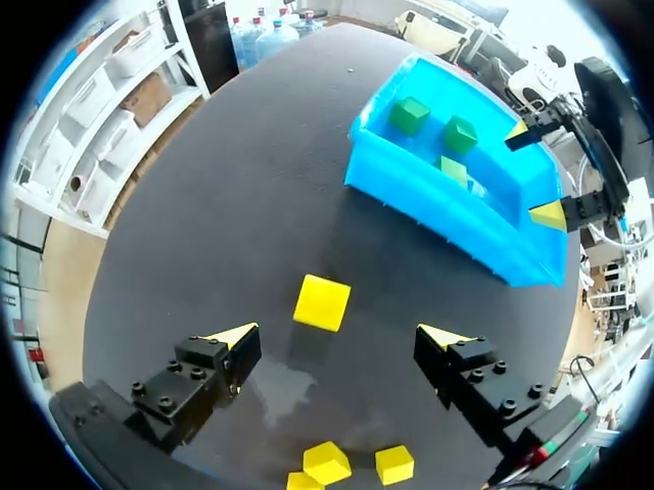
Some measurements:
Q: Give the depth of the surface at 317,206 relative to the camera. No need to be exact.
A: It's 7 in away.
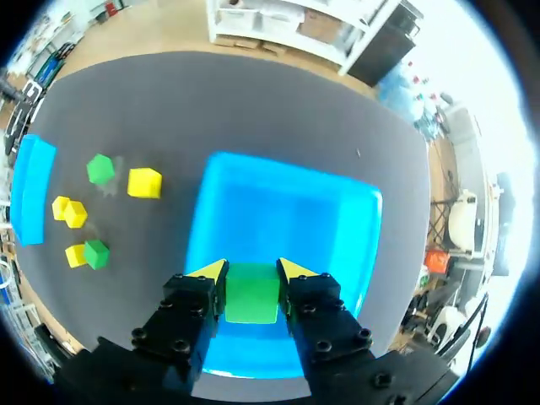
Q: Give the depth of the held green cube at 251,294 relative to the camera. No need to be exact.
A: It's 4 in away.
